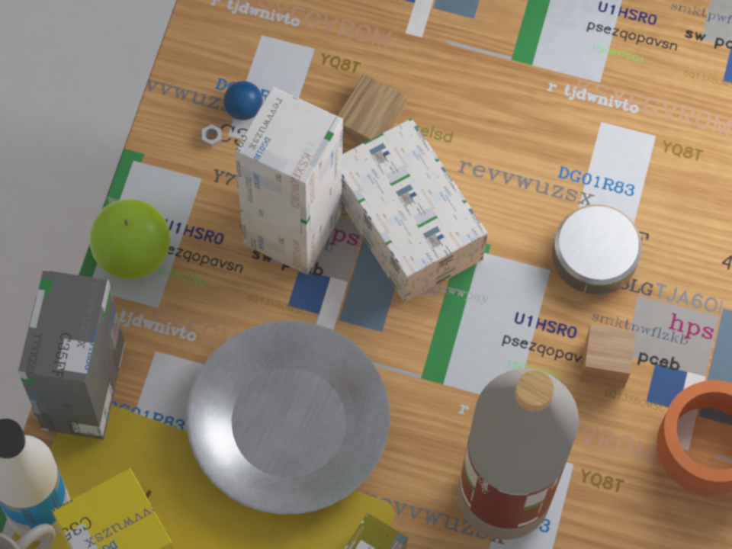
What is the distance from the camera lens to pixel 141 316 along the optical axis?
6.671 ft

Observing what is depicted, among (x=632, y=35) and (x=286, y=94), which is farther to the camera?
(x=632, y=35)

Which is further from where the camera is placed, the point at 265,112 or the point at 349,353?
the point at 349,353

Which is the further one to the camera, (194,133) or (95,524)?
(194,133)

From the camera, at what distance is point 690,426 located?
200.2 centimetres

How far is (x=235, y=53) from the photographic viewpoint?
2.14 m

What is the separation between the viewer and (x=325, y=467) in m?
1.97

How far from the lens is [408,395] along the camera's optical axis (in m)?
2.01

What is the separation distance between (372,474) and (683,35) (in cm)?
57.1

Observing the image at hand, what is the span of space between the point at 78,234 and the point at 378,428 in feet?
3.40

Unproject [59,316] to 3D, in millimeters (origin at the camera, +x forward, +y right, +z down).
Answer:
(1852, -271, 37)

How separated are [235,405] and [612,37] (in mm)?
552

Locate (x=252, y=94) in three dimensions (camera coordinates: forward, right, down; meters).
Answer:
(2.084, -0.113, -0.179)

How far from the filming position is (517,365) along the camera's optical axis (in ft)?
6.63

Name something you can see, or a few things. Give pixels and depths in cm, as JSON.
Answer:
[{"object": "bottle", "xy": [28, 480], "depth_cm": 180.3}, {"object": "nut", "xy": [213, 142], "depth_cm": 209.3}]

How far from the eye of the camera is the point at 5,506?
1853 mm

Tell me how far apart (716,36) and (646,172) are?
17.5 cm

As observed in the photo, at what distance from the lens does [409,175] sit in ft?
6.63
